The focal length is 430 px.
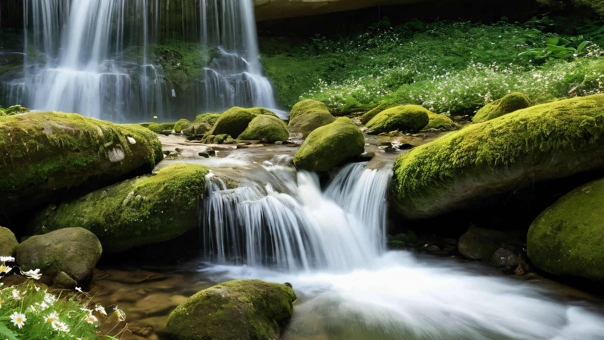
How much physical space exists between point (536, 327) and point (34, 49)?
13.7 m

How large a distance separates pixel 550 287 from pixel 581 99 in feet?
6.15

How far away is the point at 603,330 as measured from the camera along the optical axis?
3.56m

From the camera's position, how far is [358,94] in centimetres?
1161

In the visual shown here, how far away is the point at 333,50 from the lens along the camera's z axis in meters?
15.3

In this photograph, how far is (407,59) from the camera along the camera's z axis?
42.9 feet

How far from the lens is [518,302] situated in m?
4.00

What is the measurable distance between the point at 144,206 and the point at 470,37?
12419 millimetres

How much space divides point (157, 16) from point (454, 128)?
32.8ft

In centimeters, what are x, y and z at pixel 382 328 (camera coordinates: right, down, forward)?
(63, 126, 364)

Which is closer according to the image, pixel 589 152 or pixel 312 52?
pixel 589 152

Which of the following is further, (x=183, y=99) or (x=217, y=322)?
(x=183, y=99)

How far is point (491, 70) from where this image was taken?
10601 millimetres

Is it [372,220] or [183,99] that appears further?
[183,99]

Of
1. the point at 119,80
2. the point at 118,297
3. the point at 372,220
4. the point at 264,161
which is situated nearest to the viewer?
the point at 118,297

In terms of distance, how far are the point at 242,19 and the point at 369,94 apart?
5508 millimetres

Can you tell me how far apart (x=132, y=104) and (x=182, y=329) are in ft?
33.7

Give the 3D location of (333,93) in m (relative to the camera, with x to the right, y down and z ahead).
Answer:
(0.87, -2.24, 12.20)

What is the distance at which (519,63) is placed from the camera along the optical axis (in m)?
11.2

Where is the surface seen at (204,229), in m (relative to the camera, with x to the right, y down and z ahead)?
(-1.10, 0.65, 4.79)

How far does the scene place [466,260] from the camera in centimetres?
483

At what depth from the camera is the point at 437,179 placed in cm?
468

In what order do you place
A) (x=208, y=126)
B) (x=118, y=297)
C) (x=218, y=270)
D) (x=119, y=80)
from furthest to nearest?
(x=119, y=80) → (x=208, y=126) → (x=218, y=270) → (x=118, y=297)
